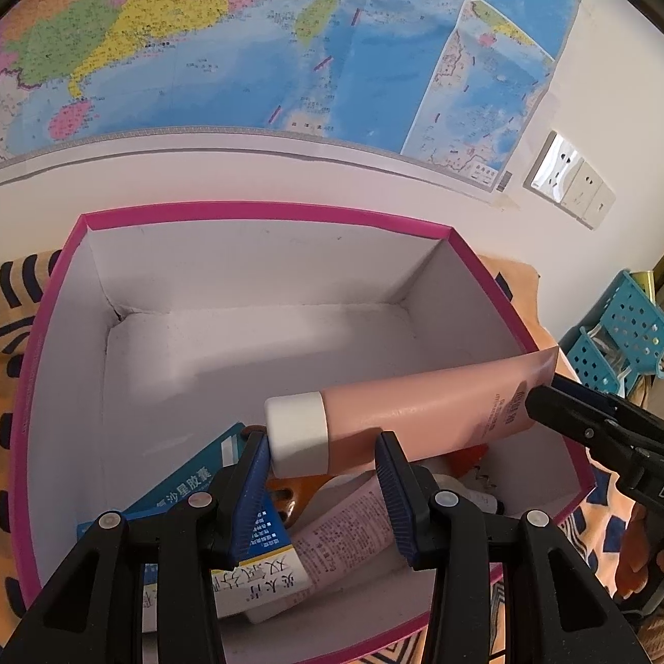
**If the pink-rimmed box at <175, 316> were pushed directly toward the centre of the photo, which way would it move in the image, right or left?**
right

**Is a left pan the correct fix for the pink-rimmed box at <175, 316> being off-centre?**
yes

